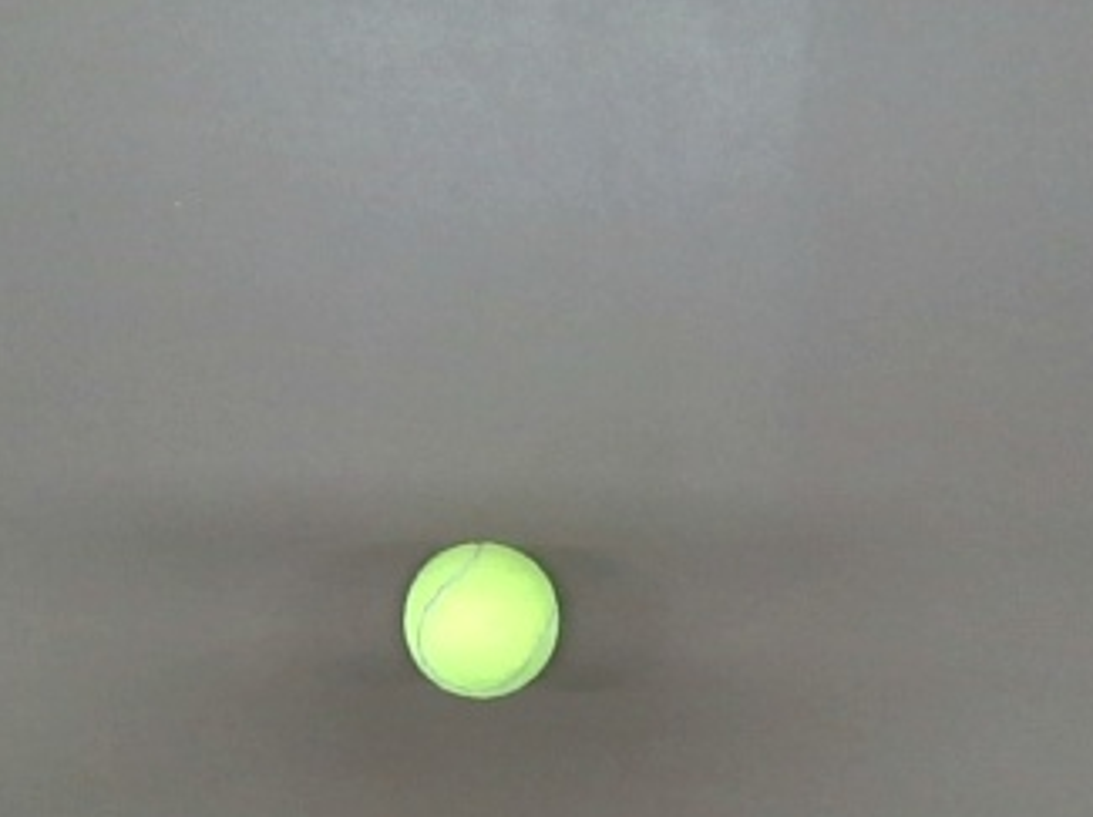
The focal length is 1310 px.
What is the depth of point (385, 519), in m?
0.564
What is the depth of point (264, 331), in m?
0.554
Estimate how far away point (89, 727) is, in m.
0.580
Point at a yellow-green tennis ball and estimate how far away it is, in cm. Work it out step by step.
Location: (482, 616)
Edge pixels: (480, 542), (480, 697)
Size in the image = 697 − 542 = 155 px
Actual size ≈ 6.4 cm
Depth = focal length × actual size ÷ size in the image = 1310 × 6.4 ÷ 155 = 54.1 cm
